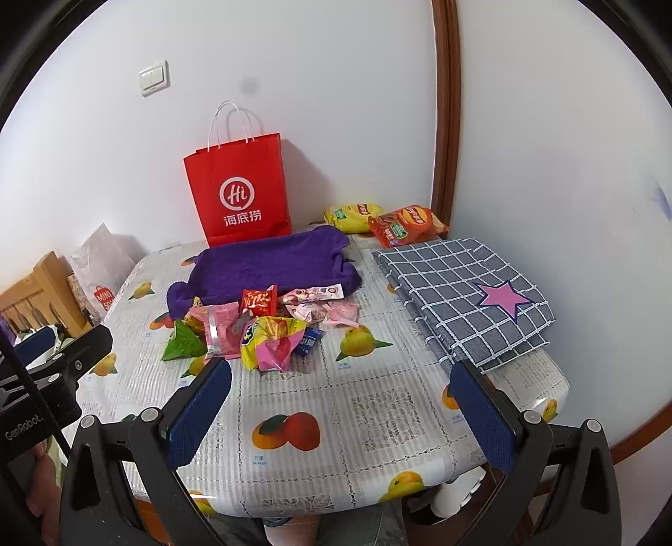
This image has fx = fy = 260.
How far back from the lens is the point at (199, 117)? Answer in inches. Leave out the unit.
19.3
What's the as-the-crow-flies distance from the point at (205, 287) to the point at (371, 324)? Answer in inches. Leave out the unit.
14.1
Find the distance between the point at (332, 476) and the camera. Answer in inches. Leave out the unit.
8.9
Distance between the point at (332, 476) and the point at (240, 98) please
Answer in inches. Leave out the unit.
30.2
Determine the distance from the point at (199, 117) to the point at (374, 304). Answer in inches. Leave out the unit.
24.9
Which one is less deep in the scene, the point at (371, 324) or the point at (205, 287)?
point at (371, 324)
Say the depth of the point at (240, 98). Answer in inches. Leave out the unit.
19.2
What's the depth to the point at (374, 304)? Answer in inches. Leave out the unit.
17.8
